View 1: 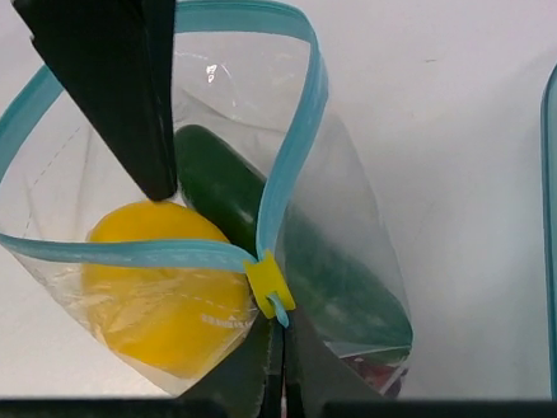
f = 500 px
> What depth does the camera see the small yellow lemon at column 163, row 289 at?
156 mm
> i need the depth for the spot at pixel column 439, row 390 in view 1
270 mm
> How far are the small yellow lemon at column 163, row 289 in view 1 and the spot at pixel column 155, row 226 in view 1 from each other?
36 mm
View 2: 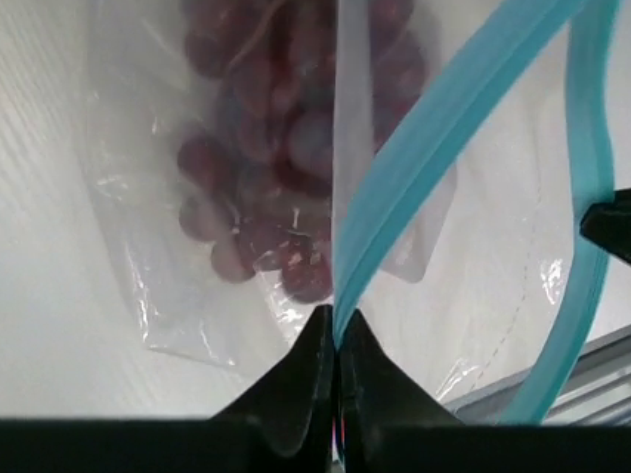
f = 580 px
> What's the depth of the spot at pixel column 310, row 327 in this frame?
127 mm
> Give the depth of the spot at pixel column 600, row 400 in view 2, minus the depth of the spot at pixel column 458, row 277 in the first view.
131 mm
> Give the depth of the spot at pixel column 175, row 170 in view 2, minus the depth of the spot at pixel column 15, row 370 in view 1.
-88 mm
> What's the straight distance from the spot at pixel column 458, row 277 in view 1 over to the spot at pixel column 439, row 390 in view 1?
69 mm
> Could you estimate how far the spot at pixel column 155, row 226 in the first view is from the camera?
185 mm
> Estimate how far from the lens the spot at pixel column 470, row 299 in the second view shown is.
330 mm
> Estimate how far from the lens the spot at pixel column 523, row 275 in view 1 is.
293 mm
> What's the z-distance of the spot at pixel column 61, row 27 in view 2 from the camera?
202 mm
